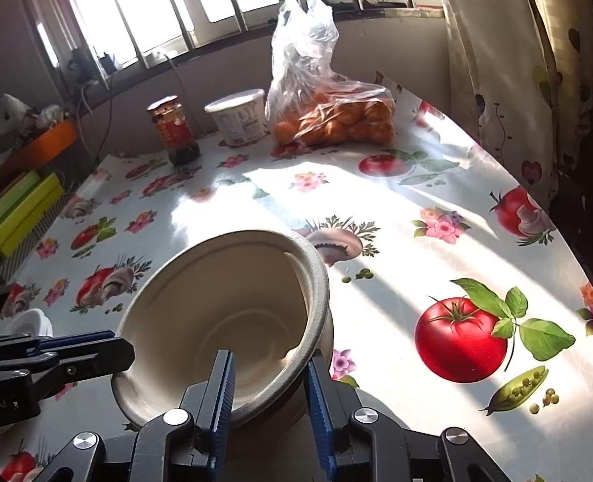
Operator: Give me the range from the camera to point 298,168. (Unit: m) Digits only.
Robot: 0.419
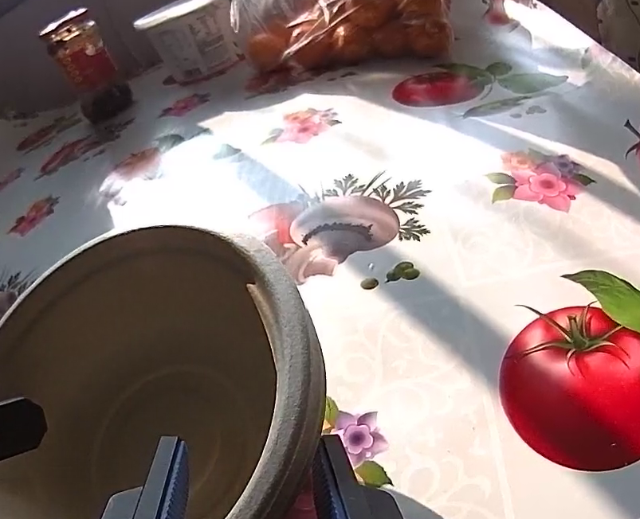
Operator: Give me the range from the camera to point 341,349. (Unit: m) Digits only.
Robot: 0.191
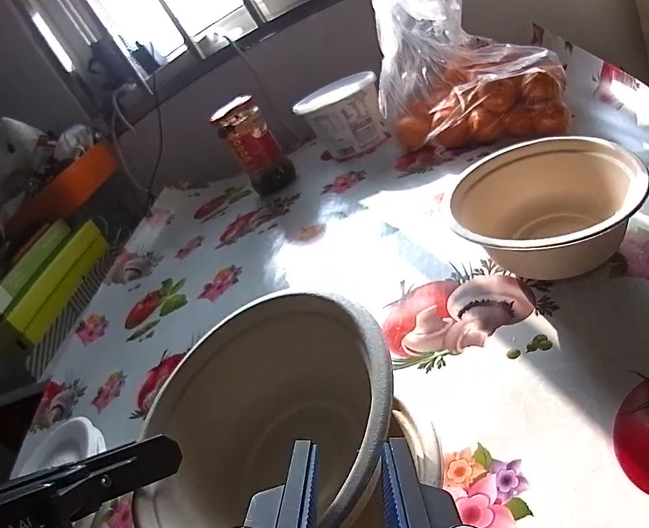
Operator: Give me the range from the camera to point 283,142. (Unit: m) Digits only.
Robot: 0.808
